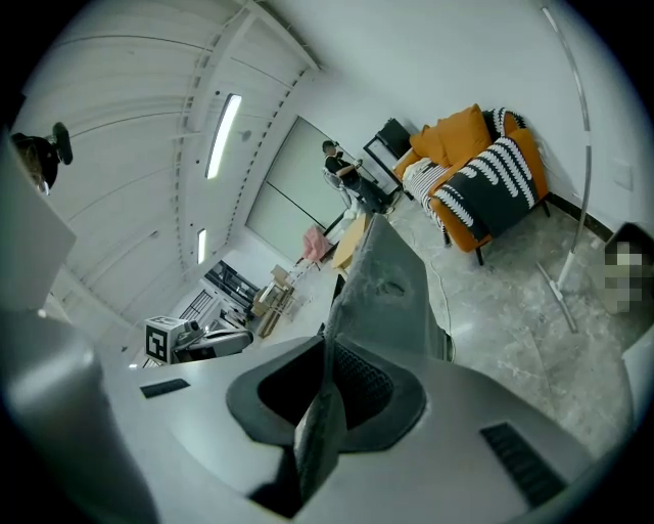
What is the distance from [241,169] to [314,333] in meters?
3.602

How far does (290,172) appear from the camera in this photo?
10.771 feet

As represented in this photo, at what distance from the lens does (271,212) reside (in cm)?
408.2

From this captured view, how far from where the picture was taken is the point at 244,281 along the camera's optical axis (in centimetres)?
607.2

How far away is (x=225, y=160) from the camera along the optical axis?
219.4cm

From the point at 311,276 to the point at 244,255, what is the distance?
2852 millimetres

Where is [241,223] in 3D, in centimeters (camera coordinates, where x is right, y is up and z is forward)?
(-264.0, 124.2, 437.0)

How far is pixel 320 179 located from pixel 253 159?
5.413 feet

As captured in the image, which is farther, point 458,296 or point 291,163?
point 291,163

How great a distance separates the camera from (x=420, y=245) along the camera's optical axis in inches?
54.10

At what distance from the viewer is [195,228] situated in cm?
266.4

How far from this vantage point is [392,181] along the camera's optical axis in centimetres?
274.1

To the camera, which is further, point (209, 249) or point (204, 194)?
point (209, 249)

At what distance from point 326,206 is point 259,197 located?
1911 mm

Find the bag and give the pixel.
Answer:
(387, 292)

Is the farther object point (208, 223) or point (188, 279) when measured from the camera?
point (188, 279)

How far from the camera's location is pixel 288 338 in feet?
8.739

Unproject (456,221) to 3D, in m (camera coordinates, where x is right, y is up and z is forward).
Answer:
(0.652, 0.213, 0.636)
